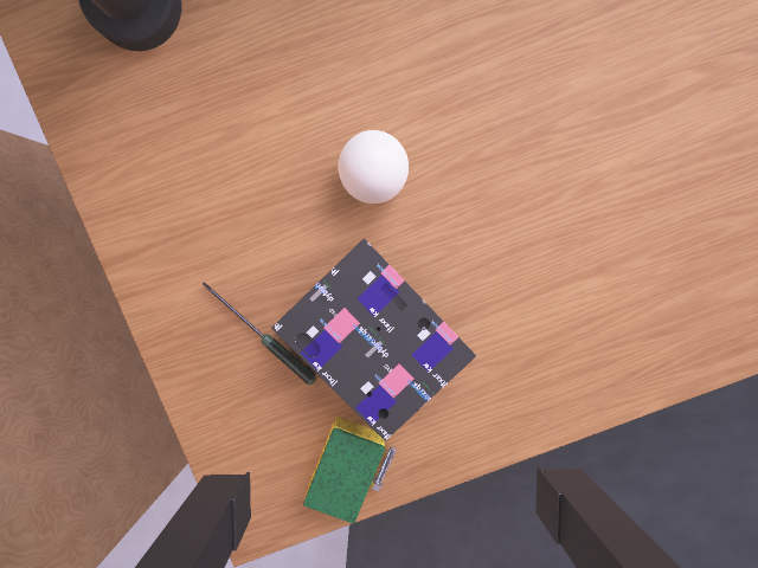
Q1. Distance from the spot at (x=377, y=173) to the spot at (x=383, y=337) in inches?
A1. 5.8

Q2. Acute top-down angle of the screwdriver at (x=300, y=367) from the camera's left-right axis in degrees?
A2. 43

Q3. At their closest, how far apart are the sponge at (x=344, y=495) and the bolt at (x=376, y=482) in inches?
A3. 0.2

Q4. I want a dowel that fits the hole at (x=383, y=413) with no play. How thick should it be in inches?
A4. 0.4

